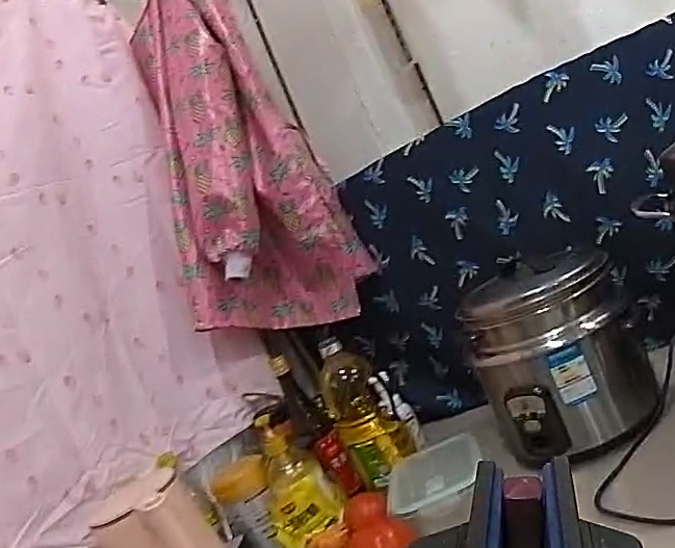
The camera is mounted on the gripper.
1. Between pixel (373, 297) and pixel (623, 145), what's closest to the camera?
It looks like pixel (623, 145) is nearer.
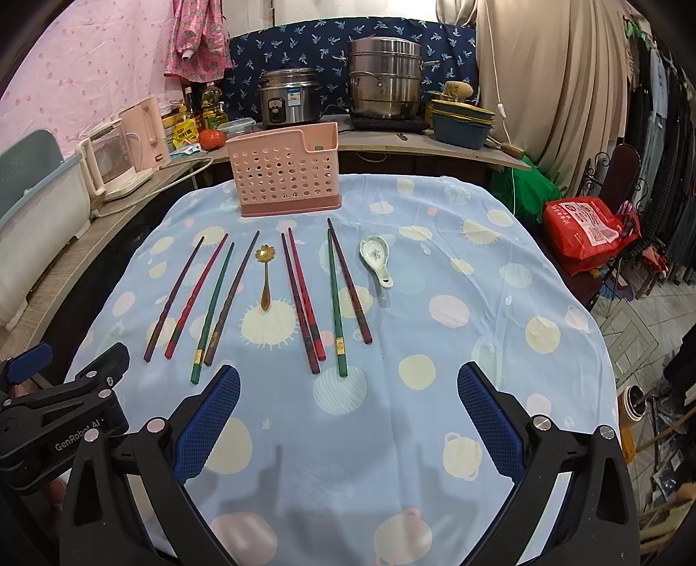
2. Between pixel (238, 248) and pixel (504, 105), what's closest to the camera?
It looks like pixel (238, 248) is nearer.
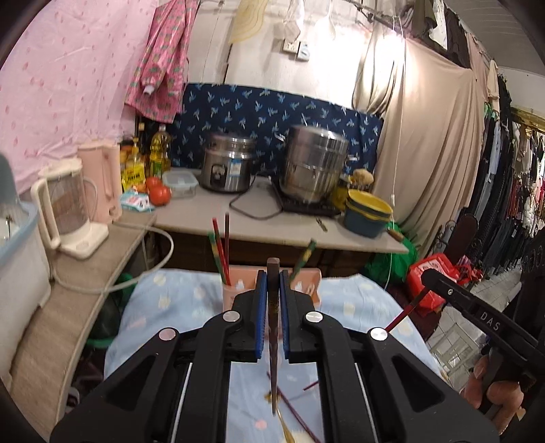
3. Between pixel (251, 184) and pixel (168, 147), what's closest to the camera?
It looks like pixel (168, 147) is nearer.
